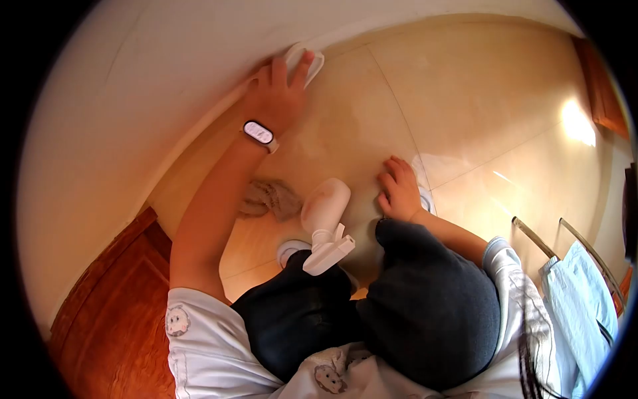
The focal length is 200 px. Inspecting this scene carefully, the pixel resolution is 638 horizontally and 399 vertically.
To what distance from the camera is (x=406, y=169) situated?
0.387m

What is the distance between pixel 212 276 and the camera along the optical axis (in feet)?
0.677

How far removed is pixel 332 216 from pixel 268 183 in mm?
171

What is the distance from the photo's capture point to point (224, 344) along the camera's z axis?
13.8 cm

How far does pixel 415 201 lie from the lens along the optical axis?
38.9 centimetres

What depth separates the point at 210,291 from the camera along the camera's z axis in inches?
7.66

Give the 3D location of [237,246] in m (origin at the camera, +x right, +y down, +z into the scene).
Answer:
(-0.401, 0.148, 0.825)

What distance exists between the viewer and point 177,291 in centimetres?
15.4

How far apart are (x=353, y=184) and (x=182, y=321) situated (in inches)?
16.07

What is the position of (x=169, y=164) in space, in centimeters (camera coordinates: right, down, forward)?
(-32.9, -10.0, 31.6)

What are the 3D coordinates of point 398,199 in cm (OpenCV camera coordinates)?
(13.6, -2.7, 38.1)

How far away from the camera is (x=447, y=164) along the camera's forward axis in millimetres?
412

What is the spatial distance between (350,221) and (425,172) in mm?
215

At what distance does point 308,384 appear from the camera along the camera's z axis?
0.460 ft

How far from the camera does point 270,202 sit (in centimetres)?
41.7
